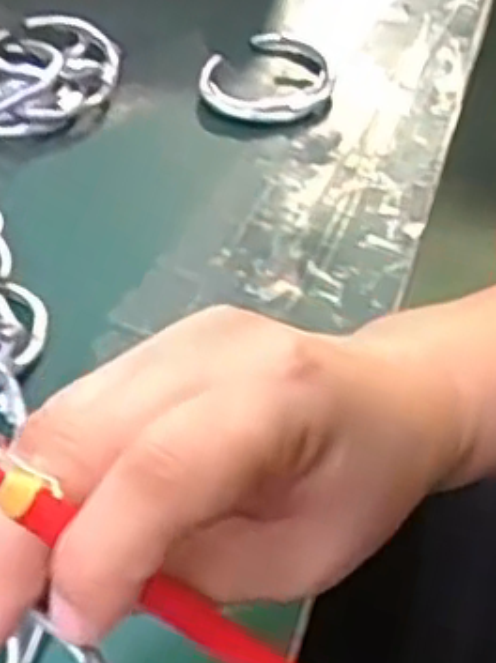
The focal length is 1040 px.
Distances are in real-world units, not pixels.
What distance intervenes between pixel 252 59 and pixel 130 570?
1.213ft

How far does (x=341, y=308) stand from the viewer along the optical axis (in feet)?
1.352

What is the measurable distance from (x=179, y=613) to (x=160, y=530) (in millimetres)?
43

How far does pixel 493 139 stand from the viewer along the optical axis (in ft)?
6.133

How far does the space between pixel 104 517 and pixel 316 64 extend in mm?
366

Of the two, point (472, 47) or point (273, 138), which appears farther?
point (472, 47)

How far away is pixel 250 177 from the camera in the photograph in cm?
46.8

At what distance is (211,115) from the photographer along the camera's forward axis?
1.605 feet

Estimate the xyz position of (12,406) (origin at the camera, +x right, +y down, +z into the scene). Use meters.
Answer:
(-0.083, 0.026, 0.371)

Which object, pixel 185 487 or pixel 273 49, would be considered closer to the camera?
pixel 185 487

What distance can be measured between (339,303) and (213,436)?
21.3 cm

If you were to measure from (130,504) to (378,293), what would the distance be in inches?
9.27

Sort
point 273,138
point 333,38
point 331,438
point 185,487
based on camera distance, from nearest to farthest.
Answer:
point 185,487 < point 331,438 < point 273,138 < point 333,38

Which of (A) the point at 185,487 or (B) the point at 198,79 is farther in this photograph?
(B) the point at 198,79

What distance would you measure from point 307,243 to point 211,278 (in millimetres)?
45

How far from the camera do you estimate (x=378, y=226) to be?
444mm

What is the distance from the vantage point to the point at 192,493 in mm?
205

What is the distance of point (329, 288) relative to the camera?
420mm

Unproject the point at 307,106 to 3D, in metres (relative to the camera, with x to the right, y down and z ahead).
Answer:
(0.028, -0.107, 0.488)

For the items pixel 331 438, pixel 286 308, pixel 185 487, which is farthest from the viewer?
pixel 286 308

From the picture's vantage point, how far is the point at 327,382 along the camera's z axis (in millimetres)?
232

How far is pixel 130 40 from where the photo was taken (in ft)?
1.720

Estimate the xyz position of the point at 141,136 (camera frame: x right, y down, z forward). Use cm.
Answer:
(-5.0, -9.2, 48.5)
